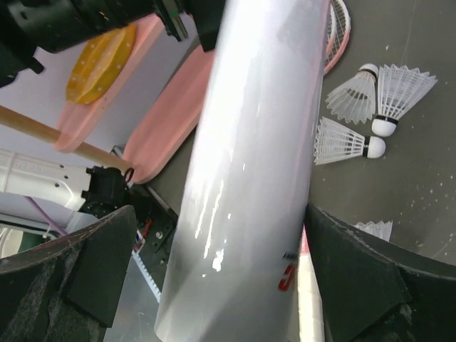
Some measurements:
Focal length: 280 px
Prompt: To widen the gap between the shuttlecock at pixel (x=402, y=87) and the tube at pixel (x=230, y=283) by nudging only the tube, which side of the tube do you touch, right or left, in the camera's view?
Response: Right

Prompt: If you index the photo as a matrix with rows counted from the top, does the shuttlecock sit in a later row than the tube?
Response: No

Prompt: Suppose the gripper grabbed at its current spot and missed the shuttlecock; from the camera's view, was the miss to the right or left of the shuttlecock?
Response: Left

